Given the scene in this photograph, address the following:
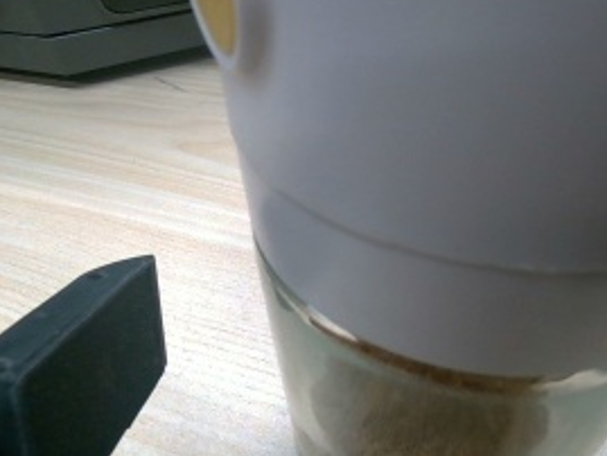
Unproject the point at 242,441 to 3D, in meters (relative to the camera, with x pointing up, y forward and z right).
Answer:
(-0.059, 0.137, -0.017)

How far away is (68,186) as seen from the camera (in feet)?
0.805

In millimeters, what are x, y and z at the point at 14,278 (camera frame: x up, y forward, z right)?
(-20, 197, -109)

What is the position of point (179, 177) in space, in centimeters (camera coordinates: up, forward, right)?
(2.4, 24.4, -5.9)

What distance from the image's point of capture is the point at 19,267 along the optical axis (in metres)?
0.203

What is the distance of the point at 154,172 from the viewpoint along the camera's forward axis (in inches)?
9.81

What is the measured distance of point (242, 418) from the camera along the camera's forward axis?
14.2cm

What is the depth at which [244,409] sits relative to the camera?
0.473 ft

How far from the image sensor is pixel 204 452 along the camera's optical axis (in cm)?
13.5

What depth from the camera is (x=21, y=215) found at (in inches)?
9.05

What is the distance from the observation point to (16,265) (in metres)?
0.204

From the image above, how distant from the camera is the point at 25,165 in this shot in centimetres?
26.4
